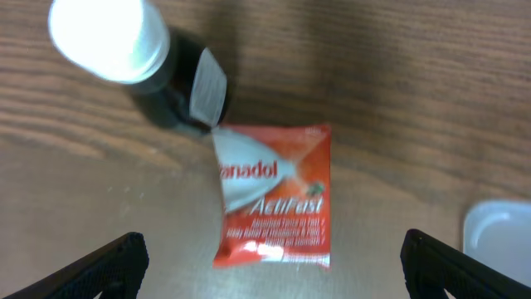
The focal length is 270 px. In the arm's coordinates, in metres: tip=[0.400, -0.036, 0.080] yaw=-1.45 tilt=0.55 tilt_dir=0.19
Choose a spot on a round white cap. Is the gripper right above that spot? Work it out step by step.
Round white cap: at (109, 33)
Spot straight below the gripper: (269, 221)
Offset right in the image: about -0.047 m
Offset up in the image: about 0.067 m
Image right, in the arm's axes = (cos(yaw), sin(yaw)) = (cos(-1.45), sin(-1.45)) = (0.121, -0.993)
Image up, in the arm's axes = (-sin(yaw), cos(yaw)) = (0.993, 0.121)
Move = offset right * image right + offset up * image up = -0.047 * (0.121, -0.993) + 0.067 * (0.993, 0.121) = (0.061, 0.055) m
Goal = tip + move = (0.400, -0.036) + (0.061, 0.055) = (0.461, 0.019) m
Length of the move = sqrt(0.061^2 + 0.055^2) = 0.082 m
Lined up (within 0.02 m)? 0.082 >= 0.02, so no
